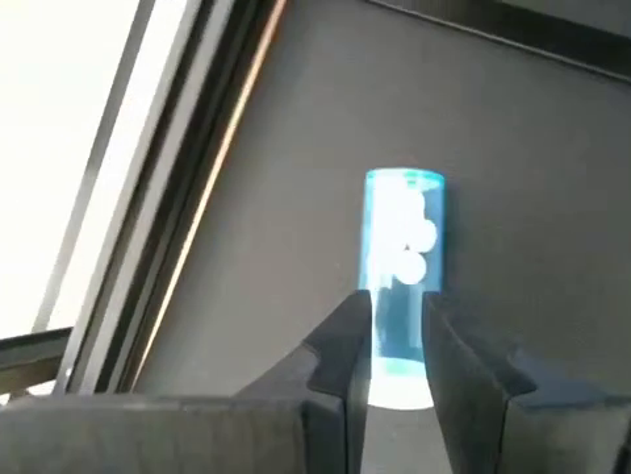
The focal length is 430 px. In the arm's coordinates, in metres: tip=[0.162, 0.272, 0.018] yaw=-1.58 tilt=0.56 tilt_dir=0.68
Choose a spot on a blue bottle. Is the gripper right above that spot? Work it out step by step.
Blue bottle: at (401, 250)
Where the gripper would land: (401, 314)
Offset right in the picture ≈ 0.000 m
Offset up in the picture ≈ 0.017 m
Picture right, in the arm's axes = (cos(yaw), sin(yaw)) = (cos(-1.58), sin(-1.58)) = (-0.009, -1.000)
Picture up, in the arm's axes = (-sin(yaw), cos(yaw)) = (1.000, -0.009)
Move = offset right × picture right + offset up × picture up = 0.000 × (-0.009, -1.000) + 0.017 × (1.000, -0.009) = (0.017, 0.000) m
Goal = tip + move = (0.162, 0.272) + (0.017, 0.000) = (0.179, 0.272) m
Distance to move = √(0.017² + 0.000²) = 0.017 m
Lined up (within 0.02 m)? 0.017 < 0.02, so yes
